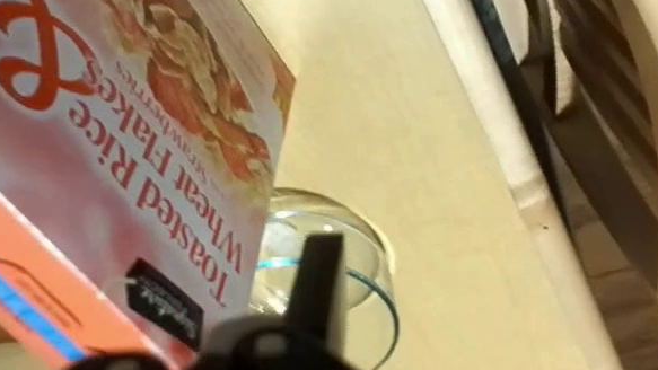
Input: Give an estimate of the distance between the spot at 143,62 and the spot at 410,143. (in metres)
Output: about 0.253 metres
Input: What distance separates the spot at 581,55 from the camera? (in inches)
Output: about 26.9 inches
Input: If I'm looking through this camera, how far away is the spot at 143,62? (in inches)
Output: about 15.9 inches
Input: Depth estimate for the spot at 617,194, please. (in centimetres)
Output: about 73.0 centimetres
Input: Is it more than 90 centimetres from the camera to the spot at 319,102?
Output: no
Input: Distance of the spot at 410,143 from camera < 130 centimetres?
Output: yes
